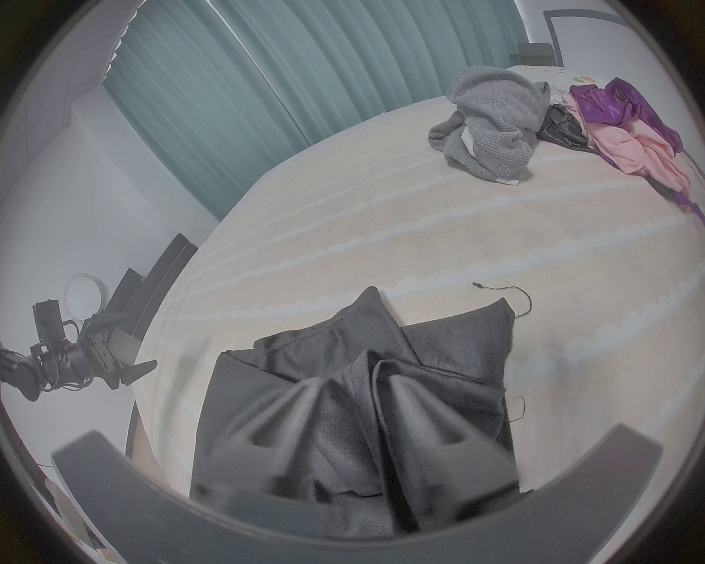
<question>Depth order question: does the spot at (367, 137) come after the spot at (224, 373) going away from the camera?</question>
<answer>yep</answer>
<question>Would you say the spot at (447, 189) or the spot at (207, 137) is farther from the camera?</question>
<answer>The spot at (207, 137) sits farther back.</answer>
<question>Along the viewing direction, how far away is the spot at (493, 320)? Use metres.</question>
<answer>I'd say 0.098 metres.</answer>
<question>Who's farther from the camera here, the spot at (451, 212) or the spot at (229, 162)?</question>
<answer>The spot at (229, 162), by depth.</answer>
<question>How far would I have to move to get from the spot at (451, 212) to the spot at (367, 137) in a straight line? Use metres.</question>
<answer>Roughly 0.544 metres in a straight line.</answer>
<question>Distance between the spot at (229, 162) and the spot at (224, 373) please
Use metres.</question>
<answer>About 1.977 metres, straight-line.</answer>
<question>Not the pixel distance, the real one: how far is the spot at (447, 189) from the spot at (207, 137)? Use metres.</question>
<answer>It's about 2.067 metres.</answer>
